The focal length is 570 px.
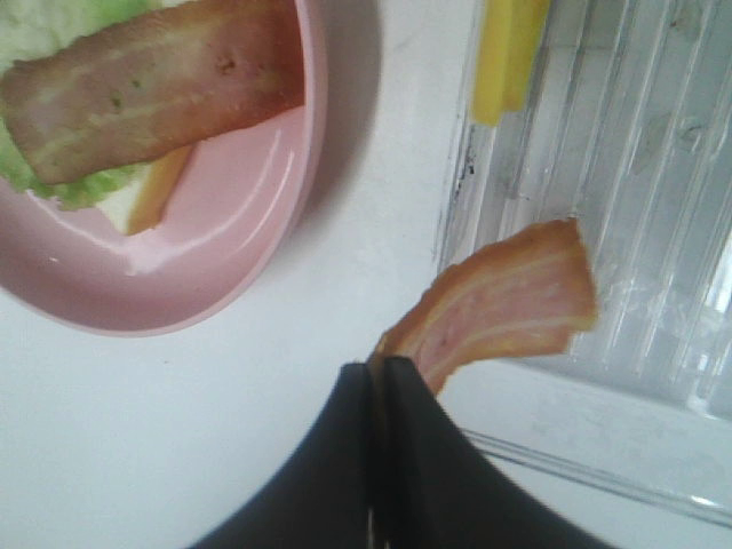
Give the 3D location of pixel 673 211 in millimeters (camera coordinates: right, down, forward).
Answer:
(100, -14, 189)

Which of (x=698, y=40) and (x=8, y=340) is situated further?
(x=8, y=340)

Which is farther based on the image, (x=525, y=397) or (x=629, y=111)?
(x=525, y=397)

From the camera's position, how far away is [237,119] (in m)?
0.20

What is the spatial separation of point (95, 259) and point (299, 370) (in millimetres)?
104

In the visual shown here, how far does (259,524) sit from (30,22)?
214 mm

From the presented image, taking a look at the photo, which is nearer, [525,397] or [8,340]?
[525,397]

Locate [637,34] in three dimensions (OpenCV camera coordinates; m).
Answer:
(0.083, -0.067, 0.176)

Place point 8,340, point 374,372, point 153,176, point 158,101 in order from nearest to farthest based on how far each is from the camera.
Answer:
point 374,372
point 158,101
point 153,176
point 8,340

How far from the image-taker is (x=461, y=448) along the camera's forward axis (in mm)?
83

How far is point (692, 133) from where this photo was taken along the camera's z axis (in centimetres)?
18.0

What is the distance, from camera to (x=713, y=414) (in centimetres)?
20.5

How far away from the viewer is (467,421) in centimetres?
23.6

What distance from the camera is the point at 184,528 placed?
0.999 ft

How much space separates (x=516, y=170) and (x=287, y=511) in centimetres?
15.7

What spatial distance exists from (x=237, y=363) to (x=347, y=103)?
0.13 m

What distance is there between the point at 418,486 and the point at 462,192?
14.7 cm

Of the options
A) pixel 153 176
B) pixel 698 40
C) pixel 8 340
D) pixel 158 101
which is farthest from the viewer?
pixel 8 340

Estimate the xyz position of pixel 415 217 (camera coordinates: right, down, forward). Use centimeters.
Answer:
(1.9, -1.4, 21.7)

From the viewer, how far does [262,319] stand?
25.3cm

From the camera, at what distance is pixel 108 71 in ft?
0.64

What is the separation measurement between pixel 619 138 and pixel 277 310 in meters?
0.15

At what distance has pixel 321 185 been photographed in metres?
0.23
